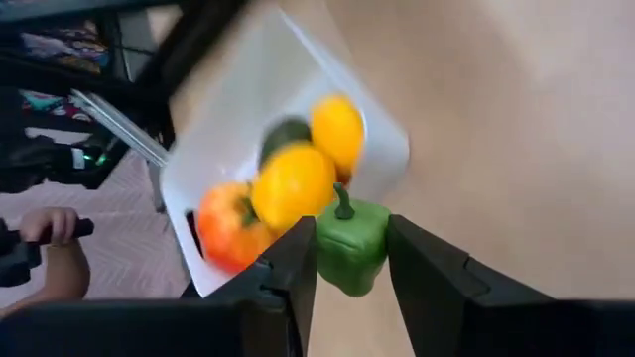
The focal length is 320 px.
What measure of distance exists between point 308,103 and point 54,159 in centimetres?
54.3

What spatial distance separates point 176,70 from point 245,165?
0.177m

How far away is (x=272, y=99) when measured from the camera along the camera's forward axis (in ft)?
1.015

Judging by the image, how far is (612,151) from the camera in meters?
0.163

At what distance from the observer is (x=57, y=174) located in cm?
59.2

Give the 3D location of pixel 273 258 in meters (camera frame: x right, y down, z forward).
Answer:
(-0.010, 0.019, 0.075)

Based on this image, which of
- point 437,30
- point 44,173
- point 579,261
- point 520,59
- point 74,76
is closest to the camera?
point 579,261

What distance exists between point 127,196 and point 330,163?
173.8 cm

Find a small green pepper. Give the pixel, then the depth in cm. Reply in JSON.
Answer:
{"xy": [350, 243], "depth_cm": 10.3}

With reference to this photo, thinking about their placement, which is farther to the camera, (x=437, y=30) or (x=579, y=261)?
(x=437, y=30)

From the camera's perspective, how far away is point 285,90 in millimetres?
306

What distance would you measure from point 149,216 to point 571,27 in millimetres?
1801

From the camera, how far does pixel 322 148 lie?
8.35 inches

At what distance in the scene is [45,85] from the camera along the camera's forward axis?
382mm

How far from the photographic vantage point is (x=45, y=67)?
0.369m

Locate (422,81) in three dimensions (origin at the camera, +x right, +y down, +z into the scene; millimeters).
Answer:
(75, -69, 231)

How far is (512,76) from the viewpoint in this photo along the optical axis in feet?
0.638

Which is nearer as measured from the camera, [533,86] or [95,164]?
[533,86]
